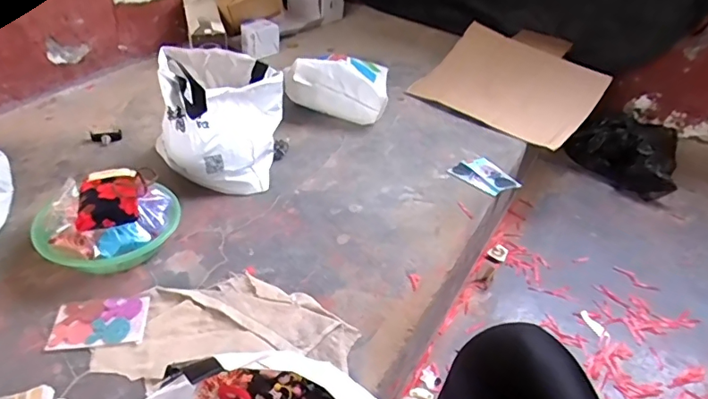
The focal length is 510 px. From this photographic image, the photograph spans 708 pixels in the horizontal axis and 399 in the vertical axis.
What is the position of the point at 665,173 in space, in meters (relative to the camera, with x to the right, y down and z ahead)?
(0.943, -0.080, 1.545)

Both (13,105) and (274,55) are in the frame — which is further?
(274,55)

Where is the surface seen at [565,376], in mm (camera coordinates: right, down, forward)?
(202, 168, 487)

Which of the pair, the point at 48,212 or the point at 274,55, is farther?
the point at 274,55

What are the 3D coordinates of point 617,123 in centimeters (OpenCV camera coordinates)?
(85.5, -24.8, 165.8)

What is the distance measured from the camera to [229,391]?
0.61 metres

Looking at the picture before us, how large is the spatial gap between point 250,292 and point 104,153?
58.5cm

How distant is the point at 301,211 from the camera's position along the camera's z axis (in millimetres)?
1105

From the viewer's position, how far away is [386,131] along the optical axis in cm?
143.4

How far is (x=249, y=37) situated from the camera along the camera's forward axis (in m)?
1.78

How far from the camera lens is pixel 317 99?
4.683 ft

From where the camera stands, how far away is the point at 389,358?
32.30 inches

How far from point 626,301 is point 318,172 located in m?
0.80

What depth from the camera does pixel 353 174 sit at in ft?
4.09

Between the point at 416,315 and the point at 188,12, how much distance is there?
138.5 cm

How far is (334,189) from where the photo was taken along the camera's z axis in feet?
3.88

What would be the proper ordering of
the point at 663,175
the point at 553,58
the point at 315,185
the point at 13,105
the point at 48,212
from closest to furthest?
the point at 48,212, the point at 315,185, the point at 13,105, the point at 663,175, the point at 553,58

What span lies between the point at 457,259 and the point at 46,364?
719 mm

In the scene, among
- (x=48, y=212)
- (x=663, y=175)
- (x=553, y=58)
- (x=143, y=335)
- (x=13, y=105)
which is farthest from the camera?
(x=553, y=58)

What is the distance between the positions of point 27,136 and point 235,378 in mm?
1006

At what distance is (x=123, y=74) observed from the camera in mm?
1616

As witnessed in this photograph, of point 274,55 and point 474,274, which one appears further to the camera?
point 274,55

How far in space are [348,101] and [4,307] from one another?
915 millimetres
